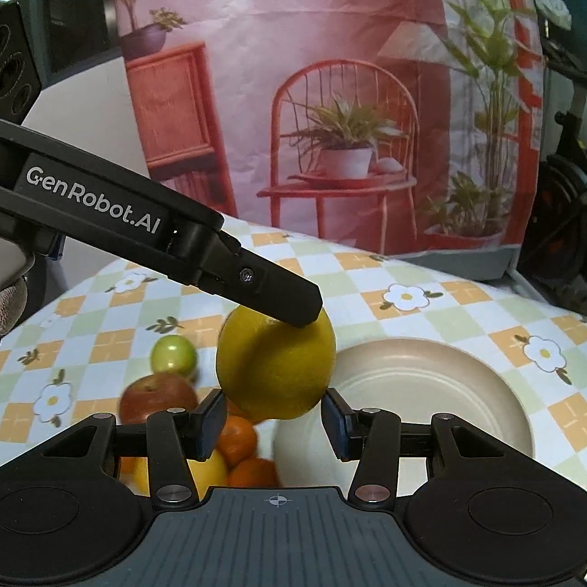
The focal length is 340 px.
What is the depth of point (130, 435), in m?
0.088
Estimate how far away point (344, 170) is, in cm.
84.2
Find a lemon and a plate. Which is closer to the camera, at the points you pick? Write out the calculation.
Lemon: pixel (275, 367), depth ≈ 12.5 cm
Plate: pixel (413, 378), depth ≈ 27.4 cm
Compare the depths: 12.5 < 27.4
Closer: lemon
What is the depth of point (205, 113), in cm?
71.8
